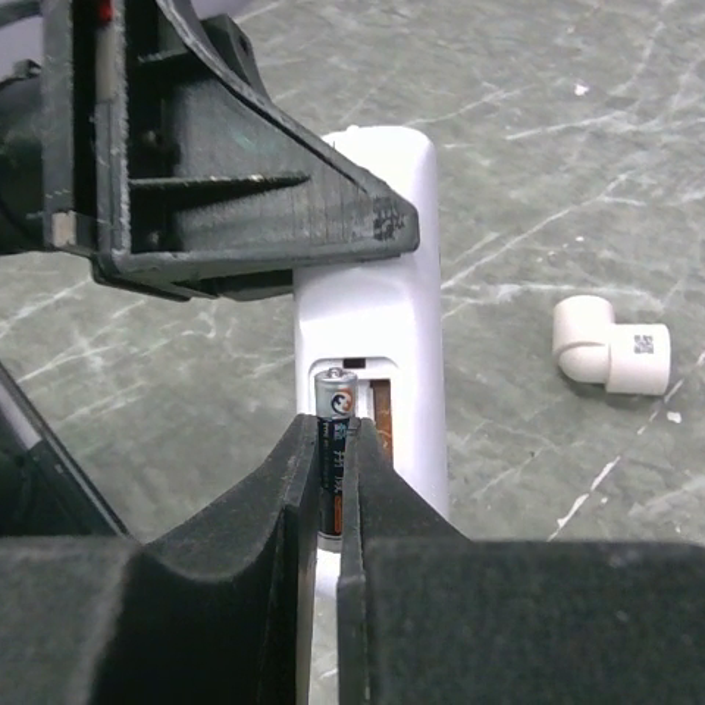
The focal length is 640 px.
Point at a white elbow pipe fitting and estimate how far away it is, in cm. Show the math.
Pixel: (613, 353)
Endpoints: (609, 393), (613, 312)
Size in pixels = sqrt((613 - 609)^2 + (393 - 312)^2) = 81 px
Physical size ≈ 4.5 cm
Depth = focal length * physical size / size in pixels = 640 * 4.5 / 81 = 35.6 cm
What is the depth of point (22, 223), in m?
0.210
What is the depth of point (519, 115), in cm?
46.6
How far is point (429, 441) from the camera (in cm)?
18.0
